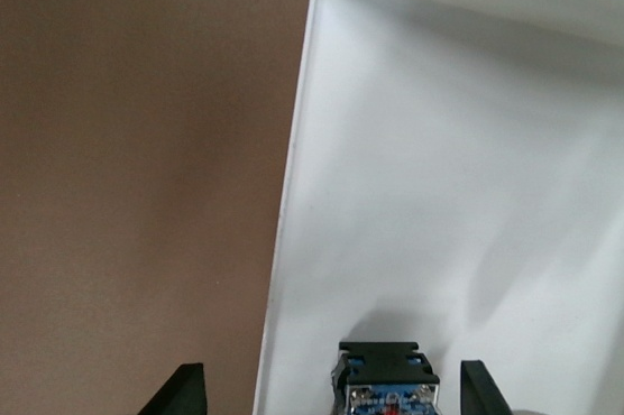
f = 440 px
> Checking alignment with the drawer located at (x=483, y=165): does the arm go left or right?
right
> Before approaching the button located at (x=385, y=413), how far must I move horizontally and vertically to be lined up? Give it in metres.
right 0.019 m, then down 0.008 m
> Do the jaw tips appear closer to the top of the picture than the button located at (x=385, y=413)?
yes
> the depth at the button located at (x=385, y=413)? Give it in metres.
approx. 0.149 m
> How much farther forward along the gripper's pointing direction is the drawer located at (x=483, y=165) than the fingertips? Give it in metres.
approx. 0.008 m
